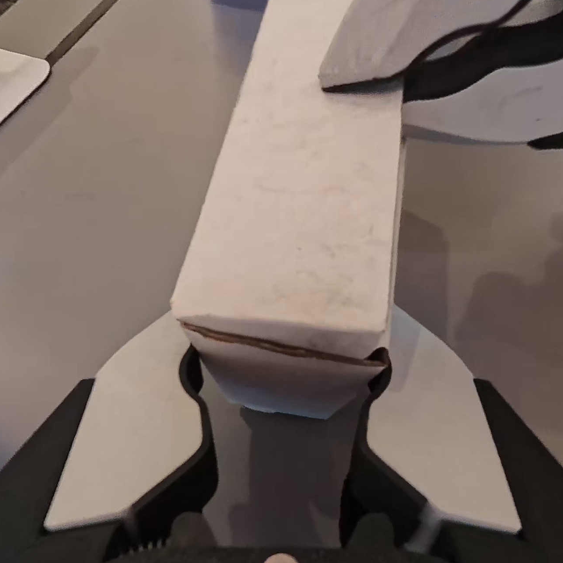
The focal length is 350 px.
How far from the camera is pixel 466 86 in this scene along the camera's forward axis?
0.098 m

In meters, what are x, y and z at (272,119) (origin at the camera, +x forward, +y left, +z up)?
(0.109, 0.002, 0.044)

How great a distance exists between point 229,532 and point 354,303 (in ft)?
0.474

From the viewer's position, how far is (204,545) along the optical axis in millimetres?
51

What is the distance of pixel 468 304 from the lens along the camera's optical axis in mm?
188

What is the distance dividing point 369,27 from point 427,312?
0.136 m

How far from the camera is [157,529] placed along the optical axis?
60 mm

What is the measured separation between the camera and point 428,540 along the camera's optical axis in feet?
0.185

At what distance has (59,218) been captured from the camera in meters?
0.297

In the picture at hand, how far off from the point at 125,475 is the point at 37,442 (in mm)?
22

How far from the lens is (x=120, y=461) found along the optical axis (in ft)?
0.212

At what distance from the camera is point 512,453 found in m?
0.066

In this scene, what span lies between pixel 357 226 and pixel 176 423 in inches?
2.39

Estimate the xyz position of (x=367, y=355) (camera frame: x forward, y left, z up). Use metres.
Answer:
(0.083, -0.021, -0.019)

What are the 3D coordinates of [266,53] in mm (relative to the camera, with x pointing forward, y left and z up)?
(127, 4, 71)

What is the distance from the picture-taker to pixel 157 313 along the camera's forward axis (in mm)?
229
